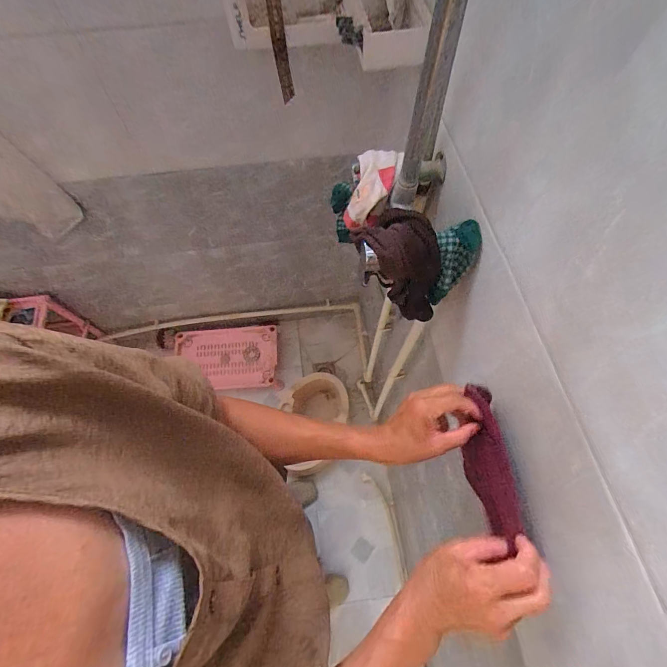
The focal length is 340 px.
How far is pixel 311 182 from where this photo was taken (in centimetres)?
97.9

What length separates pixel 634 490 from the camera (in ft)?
0.841

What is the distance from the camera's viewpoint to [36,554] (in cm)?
16.4

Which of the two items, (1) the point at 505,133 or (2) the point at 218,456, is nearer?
(2) the point at 218,456

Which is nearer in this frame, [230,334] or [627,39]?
[627,39]

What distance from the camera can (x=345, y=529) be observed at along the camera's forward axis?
4.317 ft

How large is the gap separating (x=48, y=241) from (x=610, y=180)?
53.88 inches

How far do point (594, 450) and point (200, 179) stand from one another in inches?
40.29

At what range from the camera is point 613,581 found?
28.6 cm

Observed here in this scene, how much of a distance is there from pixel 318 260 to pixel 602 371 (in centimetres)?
111.1

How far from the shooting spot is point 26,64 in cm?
73.7

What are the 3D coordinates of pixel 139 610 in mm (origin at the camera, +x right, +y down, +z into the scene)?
(-109, 155, 191)

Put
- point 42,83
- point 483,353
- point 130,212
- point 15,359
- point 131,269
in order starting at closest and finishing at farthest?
point 15,359 < point 483,353 < point 42,83 < point 130,212 < point 131,269

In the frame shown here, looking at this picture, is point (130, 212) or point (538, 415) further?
point (130, 212)

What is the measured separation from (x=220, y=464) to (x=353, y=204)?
37.7 centimetres

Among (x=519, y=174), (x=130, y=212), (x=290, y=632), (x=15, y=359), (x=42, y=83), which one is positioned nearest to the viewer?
(x=15, y=359)

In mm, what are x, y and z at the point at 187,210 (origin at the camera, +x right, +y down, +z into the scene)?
(-442, -372, 1031)

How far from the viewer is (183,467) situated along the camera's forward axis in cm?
26.3

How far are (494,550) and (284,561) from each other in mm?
212

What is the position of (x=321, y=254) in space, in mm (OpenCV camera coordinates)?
(-46, -296, 1276)

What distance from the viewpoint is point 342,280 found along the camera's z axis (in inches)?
55.83

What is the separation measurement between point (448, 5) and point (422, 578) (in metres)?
0.518

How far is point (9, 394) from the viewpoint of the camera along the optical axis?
0.598ft
